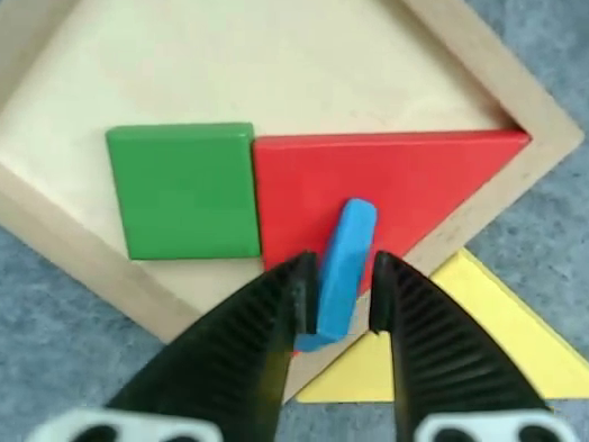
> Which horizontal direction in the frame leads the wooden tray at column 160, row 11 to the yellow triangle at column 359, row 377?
Right
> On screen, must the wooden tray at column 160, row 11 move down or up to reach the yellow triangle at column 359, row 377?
Down
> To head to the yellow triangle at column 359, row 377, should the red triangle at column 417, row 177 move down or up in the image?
Down
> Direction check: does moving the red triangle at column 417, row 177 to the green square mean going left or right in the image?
Left
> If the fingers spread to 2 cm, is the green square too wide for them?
Yep
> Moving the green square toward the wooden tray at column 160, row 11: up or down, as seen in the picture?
Up
